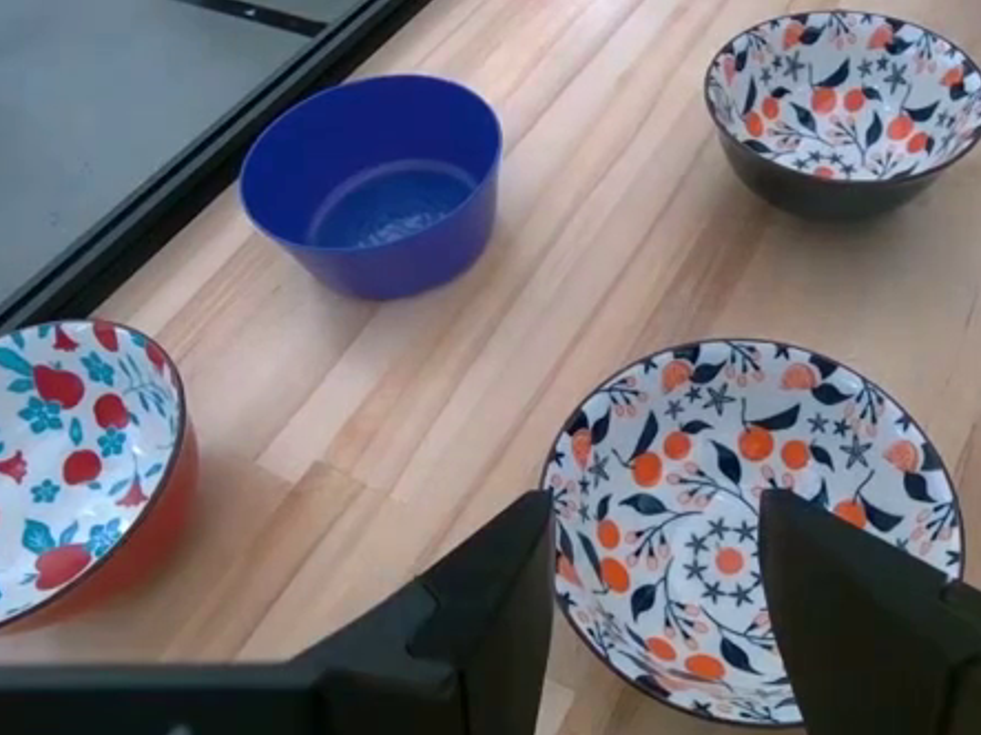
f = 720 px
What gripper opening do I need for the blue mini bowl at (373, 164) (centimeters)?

I'd say 11.5 cm.

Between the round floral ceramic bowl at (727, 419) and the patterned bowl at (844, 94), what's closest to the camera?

The round floral ceramic bowl, I think.

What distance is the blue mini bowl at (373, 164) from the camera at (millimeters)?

Somewhere near 373 mm.

